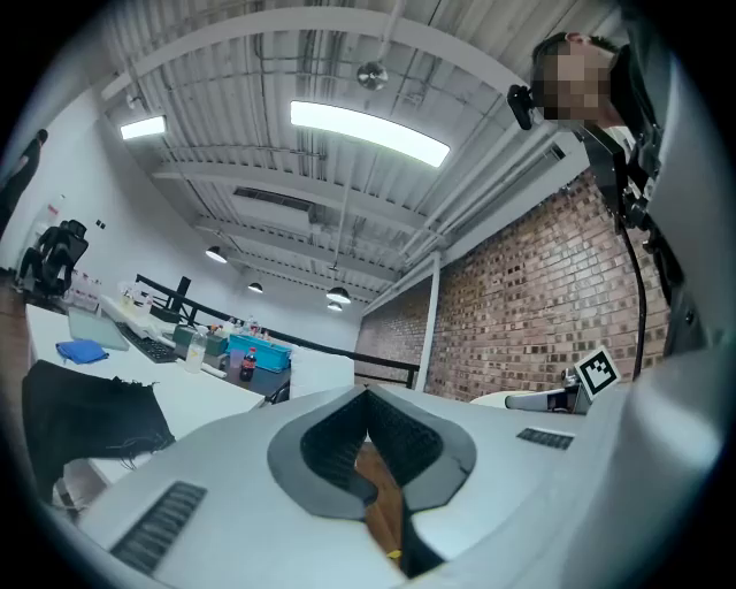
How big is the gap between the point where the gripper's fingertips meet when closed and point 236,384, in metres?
0.835

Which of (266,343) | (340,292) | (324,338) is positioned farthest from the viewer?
(324,338)

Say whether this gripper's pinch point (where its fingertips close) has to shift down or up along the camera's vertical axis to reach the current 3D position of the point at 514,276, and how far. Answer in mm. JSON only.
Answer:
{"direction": "up", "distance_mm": 191}

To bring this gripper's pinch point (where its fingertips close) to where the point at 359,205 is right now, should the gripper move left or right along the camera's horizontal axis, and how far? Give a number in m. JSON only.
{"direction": "left", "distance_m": 0.129}

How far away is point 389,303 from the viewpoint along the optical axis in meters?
4.350

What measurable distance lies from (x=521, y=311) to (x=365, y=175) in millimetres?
2221

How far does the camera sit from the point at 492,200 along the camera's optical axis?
1.679 m

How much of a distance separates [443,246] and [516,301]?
1539mm

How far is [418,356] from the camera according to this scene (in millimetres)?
2407

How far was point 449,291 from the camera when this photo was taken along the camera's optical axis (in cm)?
212.4

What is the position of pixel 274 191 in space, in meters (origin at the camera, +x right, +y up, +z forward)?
(-1.302, 1.404, 2.033)

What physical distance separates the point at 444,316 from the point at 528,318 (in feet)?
3.558

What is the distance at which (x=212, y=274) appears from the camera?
4.160m

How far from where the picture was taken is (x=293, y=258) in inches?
176.38

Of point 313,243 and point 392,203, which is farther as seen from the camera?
point 313,243

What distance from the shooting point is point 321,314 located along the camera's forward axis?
493.2 centimetres

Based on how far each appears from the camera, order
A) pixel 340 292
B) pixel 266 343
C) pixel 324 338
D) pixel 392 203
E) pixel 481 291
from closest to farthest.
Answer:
1. pixel 266 343
2. pixel 481 291
3. pixel 392 203
4. pixel 340 292
5. pixel 324 338

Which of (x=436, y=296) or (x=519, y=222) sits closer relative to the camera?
(x=519, y=222)

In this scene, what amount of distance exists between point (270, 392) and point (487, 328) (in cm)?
168.4

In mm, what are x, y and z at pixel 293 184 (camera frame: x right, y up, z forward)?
(-995, 1445, 1996)

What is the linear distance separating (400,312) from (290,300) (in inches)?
126.38

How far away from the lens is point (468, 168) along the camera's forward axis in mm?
1508

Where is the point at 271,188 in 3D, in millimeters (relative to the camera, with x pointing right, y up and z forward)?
(-1317, 1433, 1984)

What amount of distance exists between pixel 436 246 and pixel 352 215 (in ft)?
4.713

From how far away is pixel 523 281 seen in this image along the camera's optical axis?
1120 mm

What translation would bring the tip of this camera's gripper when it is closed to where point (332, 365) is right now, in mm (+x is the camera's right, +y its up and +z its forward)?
(-188, -312, 719)

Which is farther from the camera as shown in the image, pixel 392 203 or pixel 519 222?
pixel 392 203
